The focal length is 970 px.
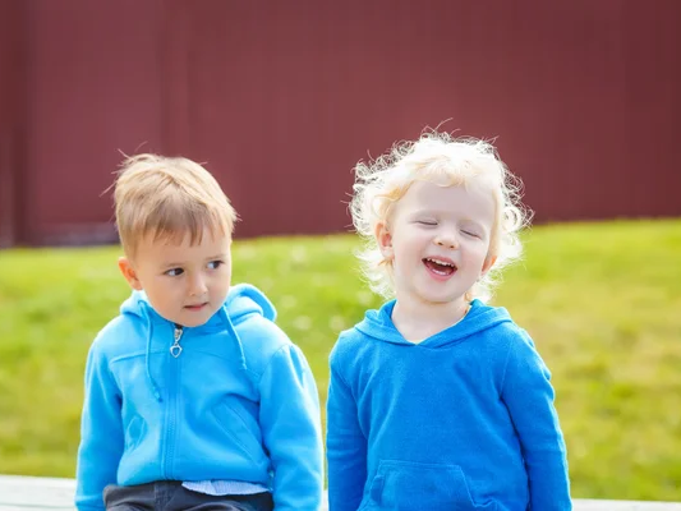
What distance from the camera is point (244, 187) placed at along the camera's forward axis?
10.0 metres

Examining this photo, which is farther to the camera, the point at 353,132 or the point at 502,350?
the point at 353,132

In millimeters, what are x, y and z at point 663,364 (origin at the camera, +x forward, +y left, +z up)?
(5263, -1746, -590)

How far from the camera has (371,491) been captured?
242 cm

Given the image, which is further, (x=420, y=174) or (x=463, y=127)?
(x=463, y=127)

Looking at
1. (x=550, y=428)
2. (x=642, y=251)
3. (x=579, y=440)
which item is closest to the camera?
(x=550, y=428)

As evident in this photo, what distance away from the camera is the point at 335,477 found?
8.35 ft

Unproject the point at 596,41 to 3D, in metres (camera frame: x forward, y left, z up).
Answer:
(9.57, -2.51, 2.10)

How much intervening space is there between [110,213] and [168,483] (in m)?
7.71

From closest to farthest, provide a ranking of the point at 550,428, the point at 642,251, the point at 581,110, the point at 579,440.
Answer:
1. the point at 550,428
2. the point at 579,440
3. the point at 642,251
4. the point at 581,110

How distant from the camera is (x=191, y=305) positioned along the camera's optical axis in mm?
2677

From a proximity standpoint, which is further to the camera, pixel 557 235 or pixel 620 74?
pixel 620 74

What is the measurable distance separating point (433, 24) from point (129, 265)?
751 cm

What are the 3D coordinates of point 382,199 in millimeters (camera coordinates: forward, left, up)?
(2556, -111, 146)

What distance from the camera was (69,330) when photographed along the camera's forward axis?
586cm

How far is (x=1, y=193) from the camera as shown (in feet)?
33.3

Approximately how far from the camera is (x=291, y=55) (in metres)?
9.90

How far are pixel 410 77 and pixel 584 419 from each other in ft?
18.3

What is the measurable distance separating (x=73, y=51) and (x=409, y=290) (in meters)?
8.60

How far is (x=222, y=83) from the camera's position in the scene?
994 cm

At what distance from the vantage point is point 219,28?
994cm

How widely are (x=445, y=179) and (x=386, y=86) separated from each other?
295 inches

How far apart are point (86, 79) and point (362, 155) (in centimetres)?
305
